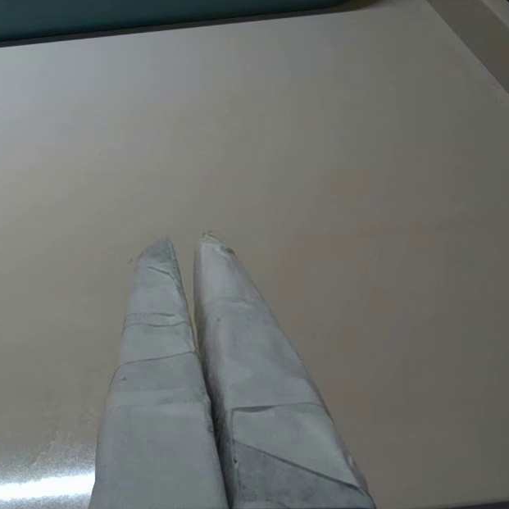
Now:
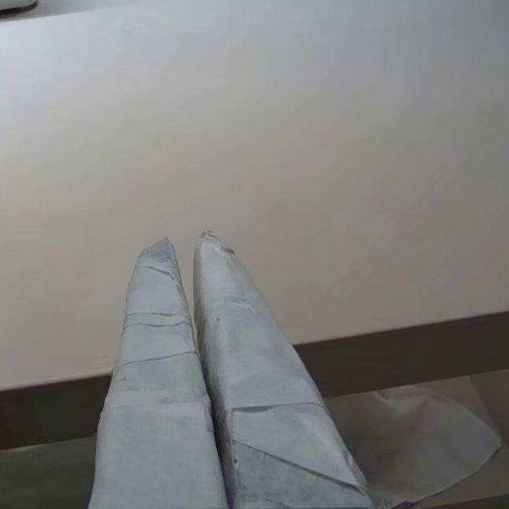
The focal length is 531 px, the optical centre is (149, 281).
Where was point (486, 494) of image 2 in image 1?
out of view
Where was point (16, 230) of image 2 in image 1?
out of view
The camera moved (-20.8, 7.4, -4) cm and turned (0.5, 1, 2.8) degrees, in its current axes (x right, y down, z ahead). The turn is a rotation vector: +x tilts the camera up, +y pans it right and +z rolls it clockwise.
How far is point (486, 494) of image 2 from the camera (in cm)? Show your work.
Same point in image 1: out of view, so can't triangulate
Depth ≈ 57.4 cm
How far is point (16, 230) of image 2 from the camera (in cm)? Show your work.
Same point in image 1: out of view, so can't triangulate
Depth ≈ 25.0 cm
